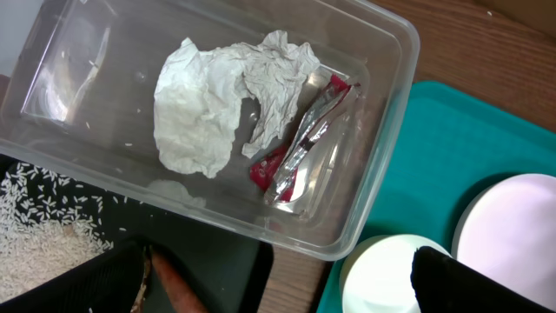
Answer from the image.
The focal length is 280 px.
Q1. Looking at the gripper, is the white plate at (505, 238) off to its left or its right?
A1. right

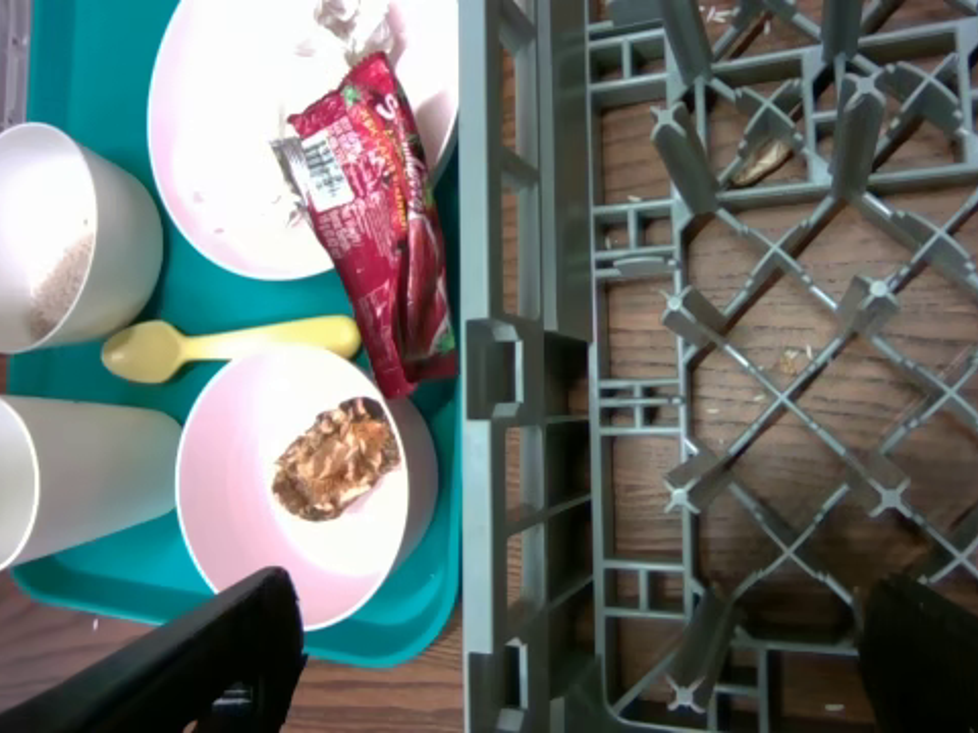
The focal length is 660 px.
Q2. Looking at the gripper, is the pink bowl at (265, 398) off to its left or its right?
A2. left

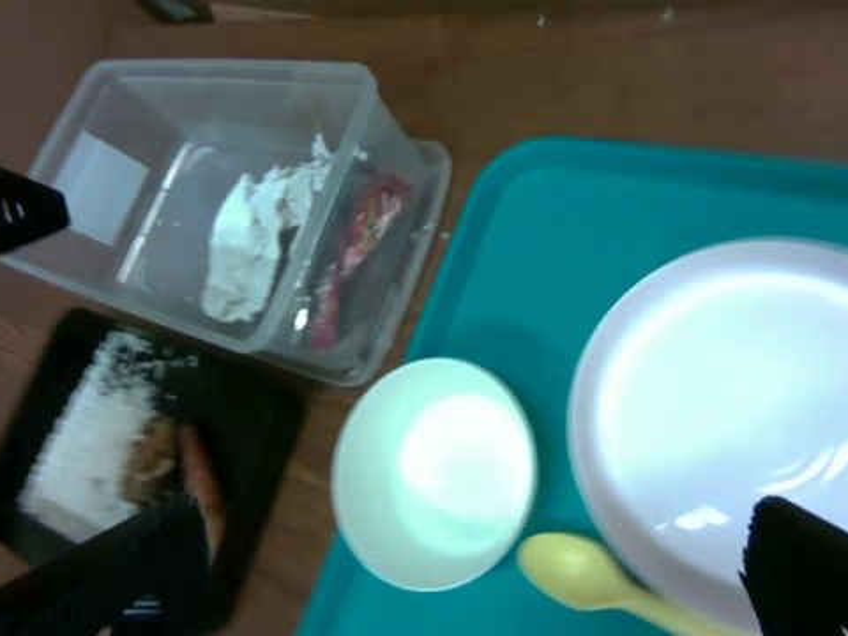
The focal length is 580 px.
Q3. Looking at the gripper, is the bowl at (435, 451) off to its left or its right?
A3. left

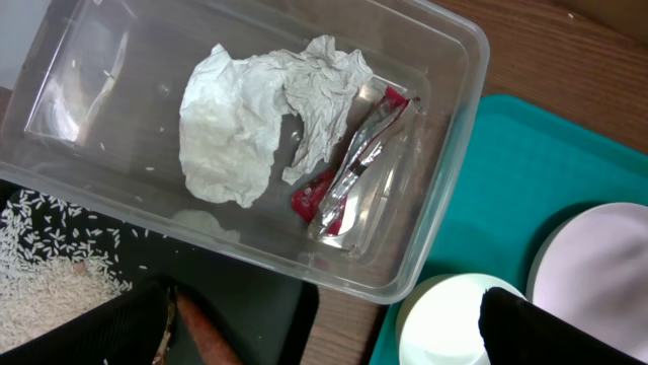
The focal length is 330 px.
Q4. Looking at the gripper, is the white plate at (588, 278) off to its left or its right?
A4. right

